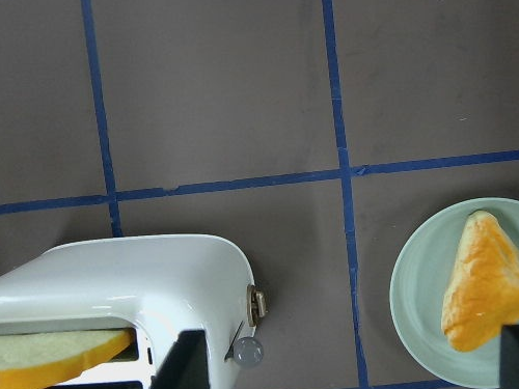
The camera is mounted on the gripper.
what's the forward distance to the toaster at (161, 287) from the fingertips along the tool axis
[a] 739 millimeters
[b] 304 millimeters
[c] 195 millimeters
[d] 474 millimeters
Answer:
[c]
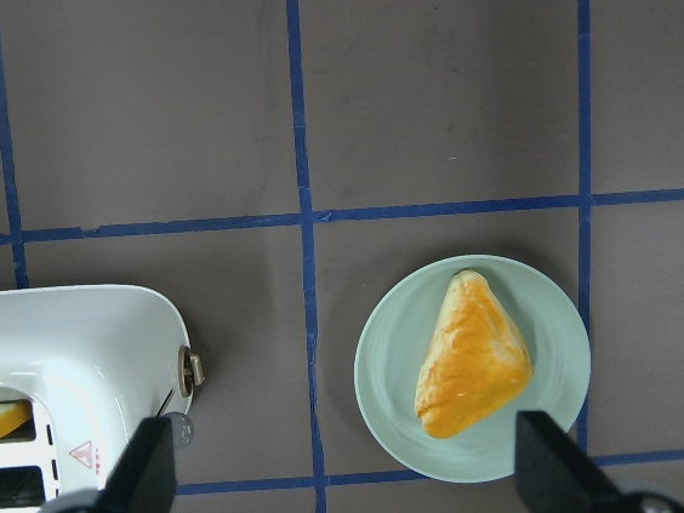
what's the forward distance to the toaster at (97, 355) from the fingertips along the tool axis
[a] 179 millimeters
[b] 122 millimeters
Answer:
[a]
